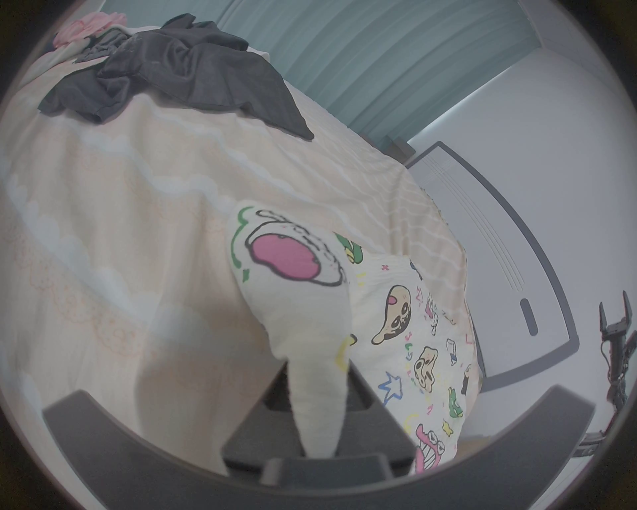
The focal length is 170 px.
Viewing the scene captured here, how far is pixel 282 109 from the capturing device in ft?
0.763

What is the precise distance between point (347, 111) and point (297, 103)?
3.042 ft

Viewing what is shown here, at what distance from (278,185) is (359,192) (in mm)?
204

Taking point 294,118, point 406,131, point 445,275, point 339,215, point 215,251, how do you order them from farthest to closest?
point 406,131 > point 445,275 > point 294,118 > point 339,215 > point 215,251

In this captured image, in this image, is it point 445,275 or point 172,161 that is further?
point 445,275

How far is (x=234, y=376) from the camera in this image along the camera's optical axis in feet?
0.238

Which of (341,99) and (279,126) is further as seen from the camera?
(341,99)

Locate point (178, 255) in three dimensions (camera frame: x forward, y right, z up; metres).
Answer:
(0.076, -0.073, 0.000)

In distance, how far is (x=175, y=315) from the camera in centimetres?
6.3

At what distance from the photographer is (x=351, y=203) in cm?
26.3

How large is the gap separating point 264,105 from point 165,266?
0.877 feet

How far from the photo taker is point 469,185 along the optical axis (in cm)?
74.2

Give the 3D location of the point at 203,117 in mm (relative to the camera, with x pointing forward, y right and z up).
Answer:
(135, -125, 151)

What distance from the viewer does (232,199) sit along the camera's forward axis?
0.117m

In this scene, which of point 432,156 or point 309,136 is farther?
point 432,156

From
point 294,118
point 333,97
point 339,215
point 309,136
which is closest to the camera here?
point 339,215

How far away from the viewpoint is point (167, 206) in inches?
3.16

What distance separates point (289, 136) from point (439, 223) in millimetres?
535

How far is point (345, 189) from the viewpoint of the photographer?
28.1cm

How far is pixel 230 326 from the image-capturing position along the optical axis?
7.8cm

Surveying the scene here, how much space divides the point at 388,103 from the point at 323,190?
1522 mm

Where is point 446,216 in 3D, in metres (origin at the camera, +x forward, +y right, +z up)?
(0.819, 0.725, 0.214)

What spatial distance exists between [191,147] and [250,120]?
0.415 ft
